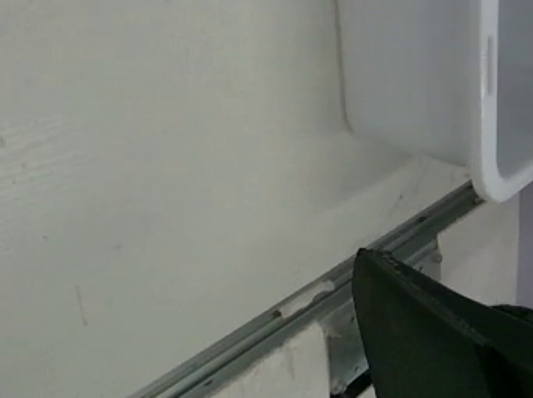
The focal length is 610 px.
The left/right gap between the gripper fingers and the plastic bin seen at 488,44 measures 19.7 cm to the right.
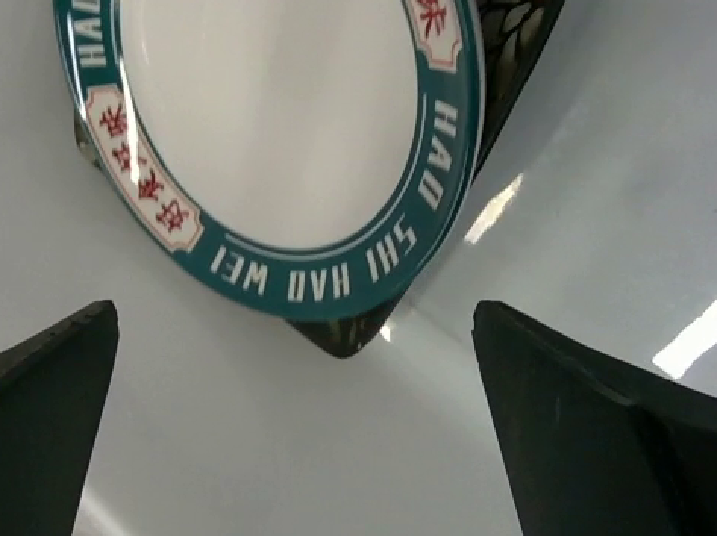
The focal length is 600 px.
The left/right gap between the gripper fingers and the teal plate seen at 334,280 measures 1.6 cm to the right.
